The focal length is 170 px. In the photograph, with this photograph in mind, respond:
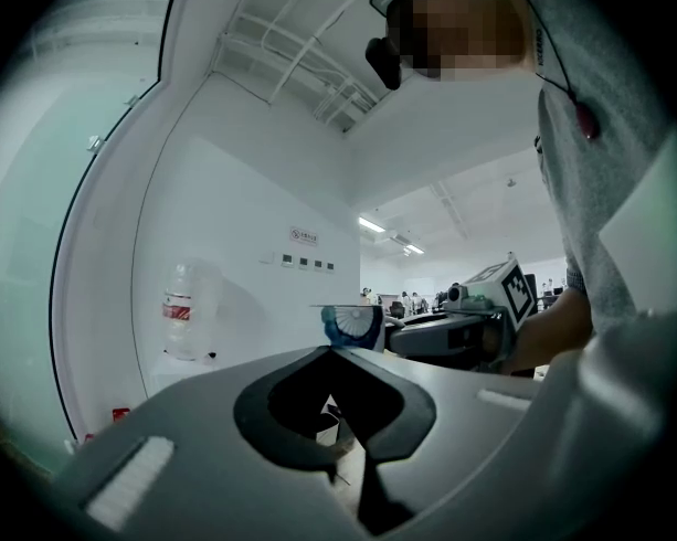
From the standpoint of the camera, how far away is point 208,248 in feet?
2.621

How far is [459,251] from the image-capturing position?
187.03 inches

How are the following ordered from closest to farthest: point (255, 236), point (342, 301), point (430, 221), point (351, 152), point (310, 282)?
point (255, 236)
point (310, 282)
point (342, 301)
point (351, 152)
point (430, 221)

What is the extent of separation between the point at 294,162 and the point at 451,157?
52.42 inches

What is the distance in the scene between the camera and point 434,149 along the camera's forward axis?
3.660 ft

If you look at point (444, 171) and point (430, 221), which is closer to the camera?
point (444, 171)

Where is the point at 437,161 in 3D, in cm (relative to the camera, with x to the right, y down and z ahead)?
(82.6, -89.2, 111.4)

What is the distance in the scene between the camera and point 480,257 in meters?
4.282

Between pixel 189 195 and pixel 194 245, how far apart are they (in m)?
0.313

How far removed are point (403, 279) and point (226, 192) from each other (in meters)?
6.066

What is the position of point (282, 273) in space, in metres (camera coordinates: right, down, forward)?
(-0.391, 0.020, 1.119)

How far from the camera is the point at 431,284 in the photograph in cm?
537.5

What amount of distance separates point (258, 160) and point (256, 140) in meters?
0.216

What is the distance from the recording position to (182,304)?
51.6 cm

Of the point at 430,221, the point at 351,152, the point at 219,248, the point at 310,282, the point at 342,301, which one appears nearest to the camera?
the point at 219,248

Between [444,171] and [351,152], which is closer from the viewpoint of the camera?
[444,171]

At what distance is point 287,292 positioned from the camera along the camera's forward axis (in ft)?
3.694

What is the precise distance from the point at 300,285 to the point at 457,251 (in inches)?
219.03

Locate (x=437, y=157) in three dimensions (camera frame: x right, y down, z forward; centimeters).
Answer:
(83.2, -93.4, 110.8)

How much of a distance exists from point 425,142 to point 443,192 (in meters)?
2.665

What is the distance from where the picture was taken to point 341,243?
1.575 metres

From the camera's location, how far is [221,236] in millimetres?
859

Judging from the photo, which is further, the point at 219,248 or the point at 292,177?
the point at 292,177
